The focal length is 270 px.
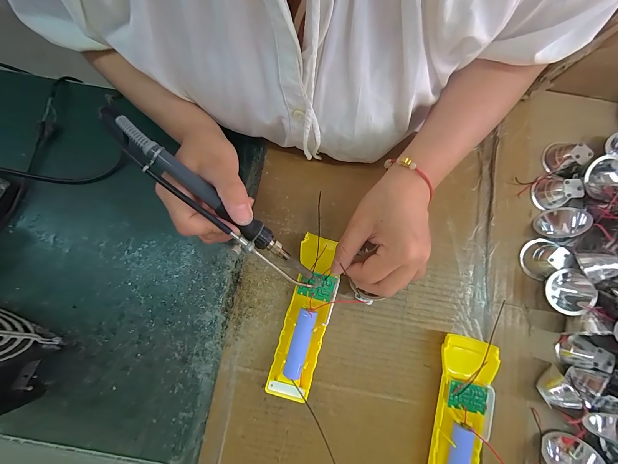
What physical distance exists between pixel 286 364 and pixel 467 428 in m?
0.171

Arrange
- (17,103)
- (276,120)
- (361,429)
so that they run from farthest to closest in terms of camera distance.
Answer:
1. (17,103)
2. (361,429)
3. (276,120)

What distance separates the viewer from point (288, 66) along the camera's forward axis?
0.645 ft

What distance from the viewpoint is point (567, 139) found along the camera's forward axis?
11.63 inches

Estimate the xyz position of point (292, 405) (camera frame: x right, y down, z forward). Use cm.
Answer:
(-1.7, 17.3, 26.6)

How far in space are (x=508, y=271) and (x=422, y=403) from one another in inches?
6.54

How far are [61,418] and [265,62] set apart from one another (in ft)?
1.213

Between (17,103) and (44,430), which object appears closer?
(44,430)

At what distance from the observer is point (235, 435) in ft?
0.841

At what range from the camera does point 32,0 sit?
0.709ft

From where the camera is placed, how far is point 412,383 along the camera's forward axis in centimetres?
27.4

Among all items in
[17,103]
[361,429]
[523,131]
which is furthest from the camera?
[17,103]

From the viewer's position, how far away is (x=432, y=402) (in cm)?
27.0

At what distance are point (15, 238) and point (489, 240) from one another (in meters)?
0.508

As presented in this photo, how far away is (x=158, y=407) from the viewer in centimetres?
26.3

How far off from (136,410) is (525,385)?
387 millimetres

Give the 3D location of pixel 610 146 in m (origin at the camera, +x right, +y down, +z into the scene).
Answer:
(0.307, -0.087, 0.272)

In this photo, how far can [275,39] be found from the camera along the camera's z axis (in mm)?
189

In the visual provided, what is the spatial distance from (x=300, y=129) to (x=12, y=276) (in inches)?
12.91

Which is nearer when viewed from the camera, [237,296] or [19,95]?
[237,296]

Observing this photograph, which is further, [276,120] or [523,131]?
[523,131]

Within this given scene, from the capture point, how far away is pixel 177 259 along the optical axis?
297 mm

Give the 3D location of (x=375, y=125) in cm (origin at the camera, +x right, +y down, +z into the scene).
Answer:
(6.1, -9.6, 24.1)
